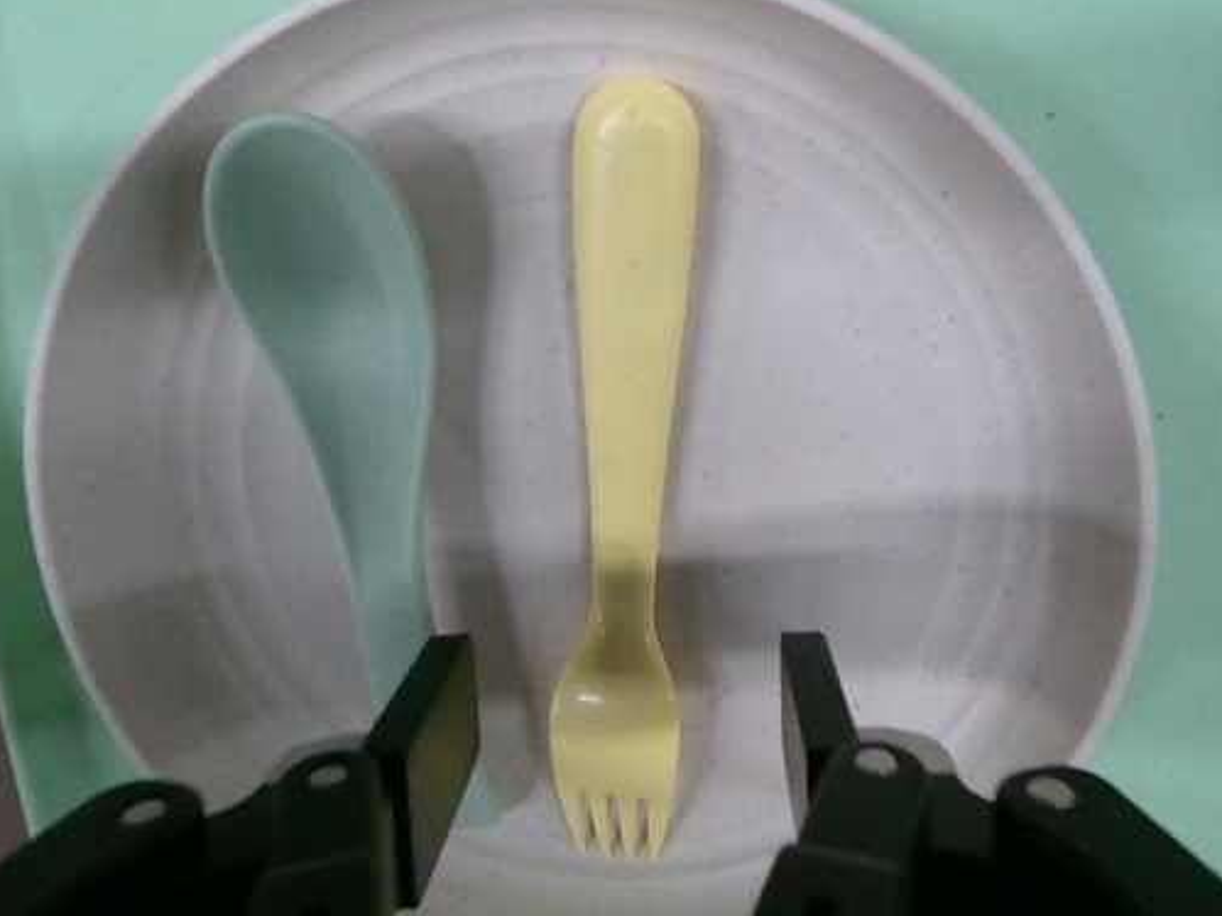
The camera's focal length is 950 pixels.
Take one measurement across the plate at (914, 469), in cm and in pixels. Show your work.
Real span ≈ 19.0 cm
Edges: (28, 428), (1147, 428)
Span in the image = 1147 − 28 = 1119 px
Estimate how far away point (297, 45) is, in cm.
15.0
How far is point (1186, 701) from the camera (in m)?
0.188
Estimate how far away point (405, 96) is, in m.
0.167
